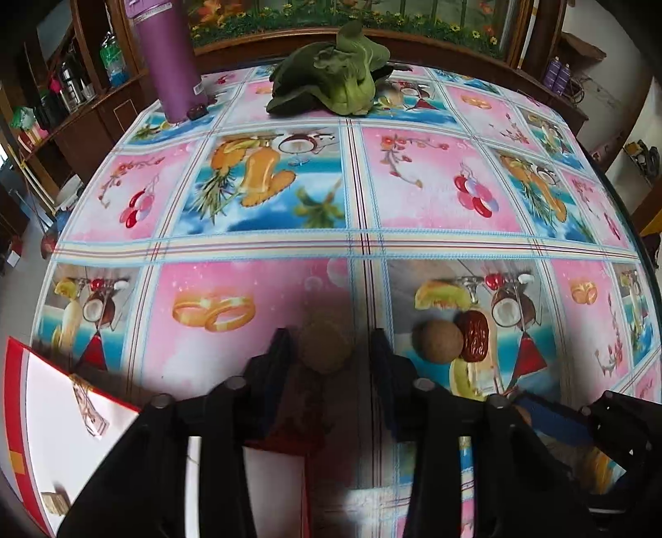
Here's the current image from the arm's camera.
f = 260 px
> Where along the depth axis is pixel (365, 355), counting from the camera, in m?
0.121 m.
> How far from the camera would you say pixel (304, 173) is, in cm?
18.0 cm.
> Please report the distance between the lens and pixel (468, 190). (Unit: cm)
17.6 cm.
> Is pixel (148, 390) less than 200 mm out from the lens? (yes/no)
Yes.
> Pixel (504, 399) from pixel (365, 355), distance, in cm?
7.1 cm.
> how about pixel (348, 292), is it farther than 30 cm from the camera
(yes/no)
No.
